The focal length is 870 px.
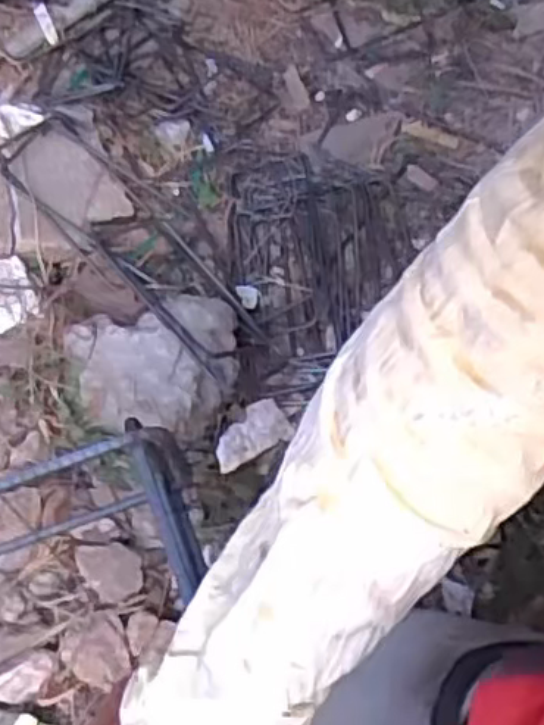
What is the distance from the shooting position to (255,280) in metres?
0.854

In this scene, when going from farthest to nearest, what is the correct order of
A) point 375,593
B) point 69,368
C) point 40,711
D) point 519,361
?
point 69,368 > point 40,711 > point 375,593 > point 519,361

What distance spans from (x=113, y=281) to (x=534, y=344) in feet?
1.954

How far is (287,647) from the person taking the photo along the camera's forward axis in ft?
1.148

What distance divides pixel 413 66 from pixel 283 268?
28.5 cm

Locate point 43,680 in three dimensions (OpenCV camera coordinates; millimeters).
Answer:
(-179, 246, 698)

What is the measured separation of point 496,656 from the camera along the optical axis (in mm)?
623

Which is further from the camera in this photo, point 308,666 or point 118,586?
point 118,586

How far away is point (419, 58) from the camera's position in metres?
0.951

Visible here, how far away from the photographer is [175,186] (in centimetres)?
88.9

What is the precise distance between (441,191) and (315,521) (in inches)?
24.47

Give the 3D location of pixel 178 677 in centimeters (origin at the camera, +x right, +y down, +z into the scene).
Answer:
(-3.9, 12.8, 37.3)

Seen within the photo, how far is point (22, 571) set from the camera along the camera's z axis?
73.0 cm

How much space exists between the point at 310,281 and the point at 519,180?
578 mm

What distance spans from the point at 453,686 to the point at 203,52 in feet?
2.277

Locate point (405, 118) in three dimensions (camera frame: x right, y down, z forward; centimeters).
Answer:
(14.2, -26.1, 92.3)

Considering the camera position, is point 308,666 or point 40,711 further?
point 40,711

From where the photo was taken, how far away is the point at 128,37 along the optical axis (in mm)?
965

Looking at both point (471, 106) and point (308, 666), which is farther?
point (471, 106)

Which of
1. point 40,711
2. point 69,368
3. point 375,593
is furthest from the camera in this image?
point 69,368

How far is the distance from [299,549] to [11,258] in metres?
0.552

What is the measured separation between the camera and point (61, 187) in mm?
841

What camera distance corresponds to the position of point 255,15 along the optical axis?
0.987 m
